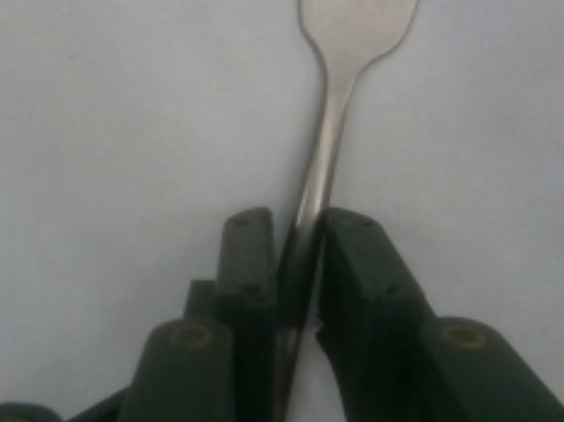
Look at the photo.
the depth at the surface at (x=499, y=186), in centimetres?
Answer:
Approximately 11.2 centimetres.
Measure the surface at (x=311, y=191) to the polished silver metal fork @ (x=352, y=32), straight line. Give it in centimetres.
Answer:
Approximately 3.3 centimetres.
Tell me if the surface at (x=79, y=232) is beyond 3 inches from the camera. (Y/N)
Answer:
Y.
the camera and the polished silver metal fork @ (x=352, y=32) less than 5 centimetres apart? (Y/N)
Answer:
N.
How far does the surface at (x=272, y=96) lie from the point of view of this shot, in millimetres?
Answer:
Approximately 109 millimetres.
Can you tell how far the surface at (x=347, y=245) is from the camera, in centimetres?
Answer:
Approximately 8.2 centimetres.
